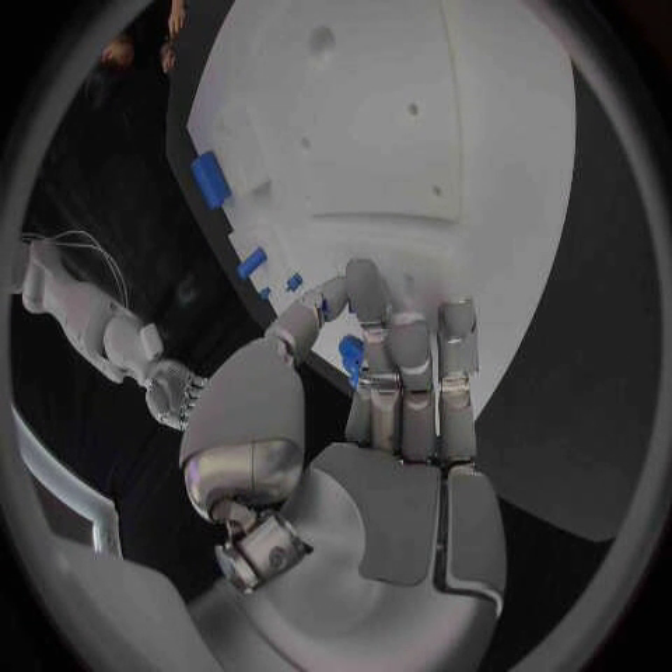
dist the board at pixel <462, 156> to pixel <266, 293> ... 28.2 cm
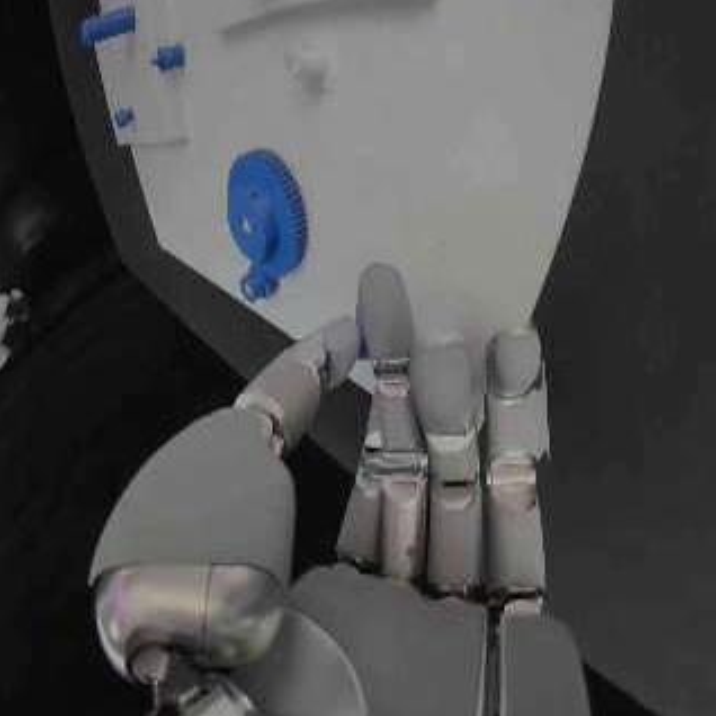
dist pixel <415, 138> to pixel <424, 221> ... 2.9 cm
